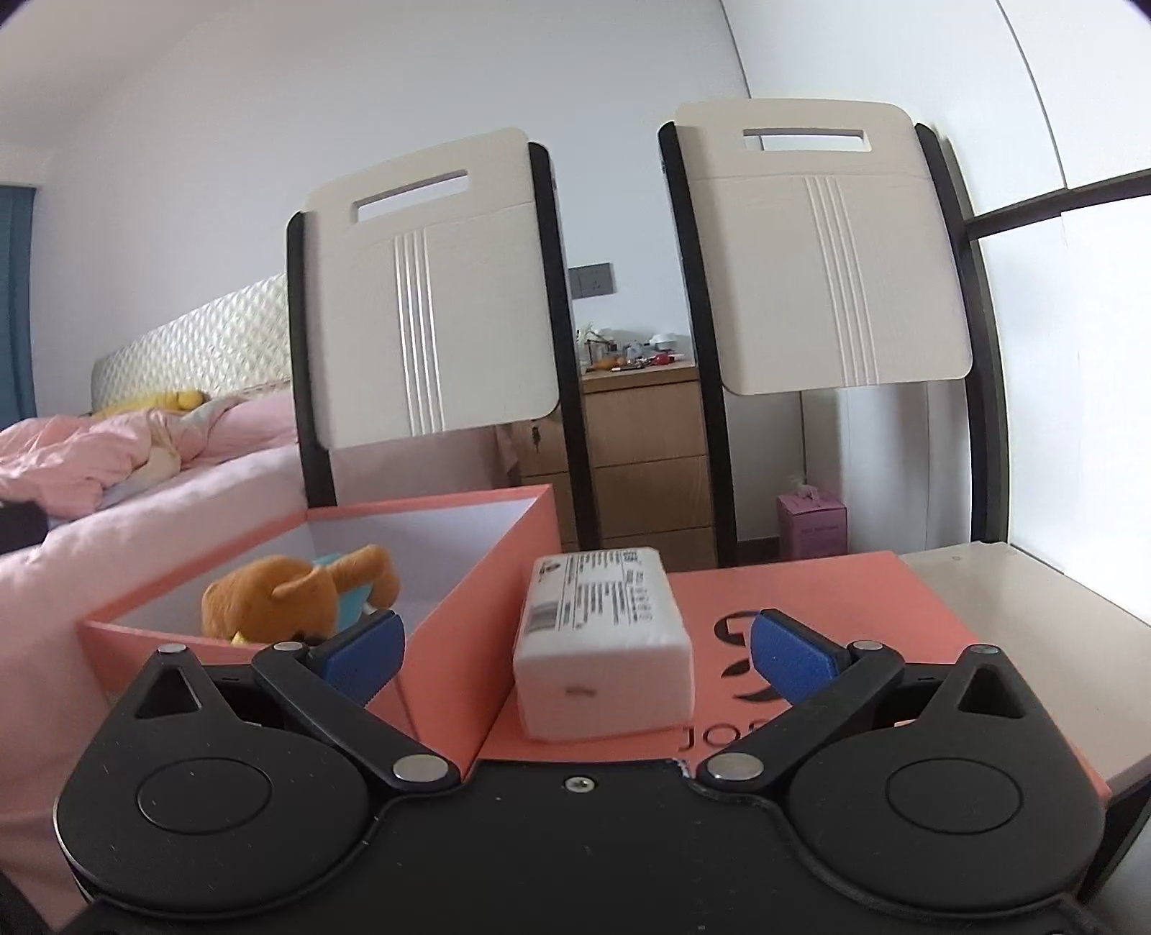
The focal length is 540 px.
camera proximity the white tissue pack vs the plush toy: The white tissue pack
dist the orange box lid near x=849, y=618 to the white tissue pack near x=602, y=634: 192 mm
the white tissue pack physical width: 84 mm
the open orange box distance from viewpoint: 322 mm
